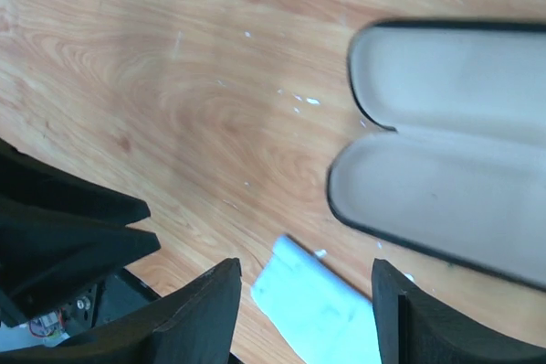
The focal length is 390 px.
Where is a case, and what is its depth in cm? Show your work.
Location: (538, 116)
Edge pixels: (509, 278), (532, 25)
Size in the image = √((532 - 509)² + (278 - 25)²) = 254 px
Real size ≈ 12.6 cm
Depth = focal length × real size / size in the image = 390 × 12.6 / 254 = 19.3 cm
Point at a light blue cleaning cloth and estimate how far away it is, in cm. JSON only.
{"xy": [320, 313], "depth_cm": 26.9}
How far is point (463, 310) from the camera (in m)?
0.223
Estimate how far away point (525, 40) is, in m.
0.188
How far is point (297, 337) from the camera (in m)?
0.283
